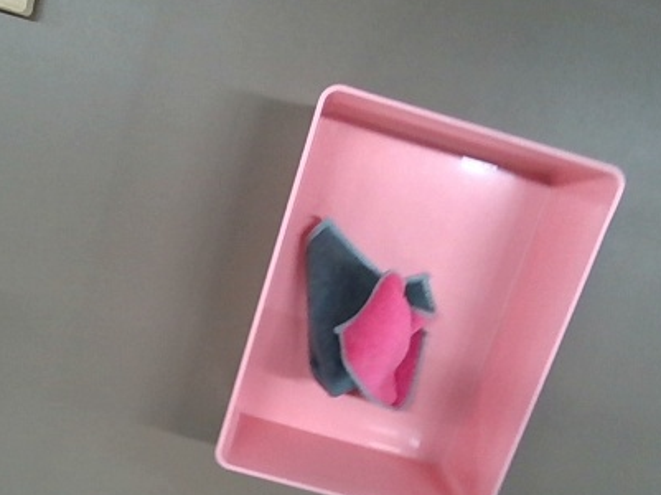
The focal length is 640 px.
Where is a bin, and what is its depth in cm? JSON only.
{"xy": [577, 289], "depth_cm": 49.9}
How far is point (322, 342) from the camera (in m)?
0.58
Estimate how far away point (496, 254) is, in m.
0.59
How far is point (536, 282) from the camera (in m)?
0.56
